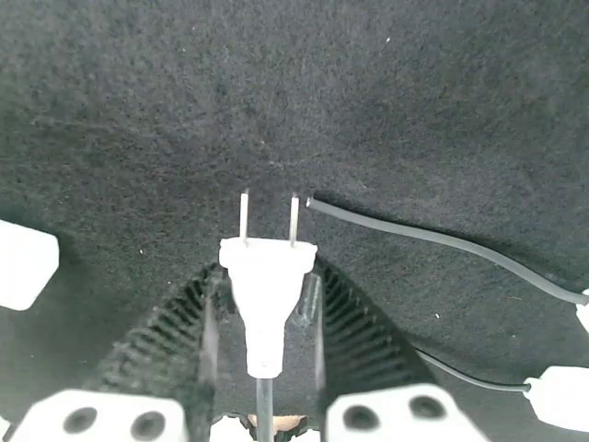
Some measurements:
what's the real distance pixel 129,214 to the white two-prong plug @ 268,261 The distance separating pixel 129,214 and the white two-prong plug @ 268,261 is roughly 9 centimeters.
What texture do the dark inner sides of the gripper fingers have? They are ribbed, with a row of parallel ridges.
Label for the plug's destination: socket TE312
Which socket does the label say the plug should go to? TE312
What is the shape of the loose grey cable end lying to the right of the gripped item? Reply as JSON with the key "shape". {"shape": "long, thin and gently curved"}
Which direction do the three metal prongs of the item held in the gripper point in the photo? It has only two prongs, and they point toward the top of the photo.
